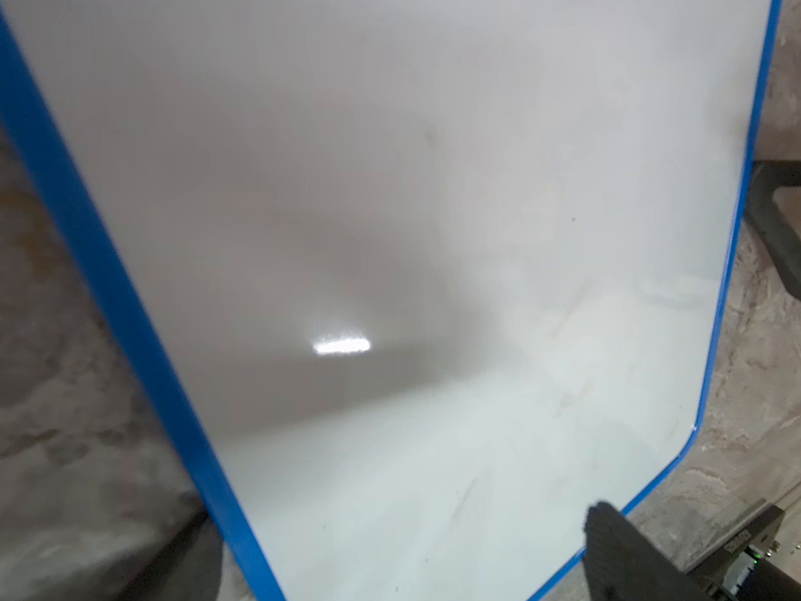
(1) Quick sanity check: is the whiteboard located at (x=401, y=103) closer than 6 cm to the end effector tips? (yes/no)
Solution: No.
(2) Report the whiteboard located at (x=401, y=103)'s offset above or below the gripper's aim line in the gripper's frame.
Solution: Up 7.8 cm.
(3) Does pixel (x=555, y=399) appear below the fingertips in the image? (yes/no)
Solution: No.
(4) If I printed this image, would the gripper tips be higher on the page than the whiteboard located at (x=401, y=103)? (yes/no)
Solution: No.
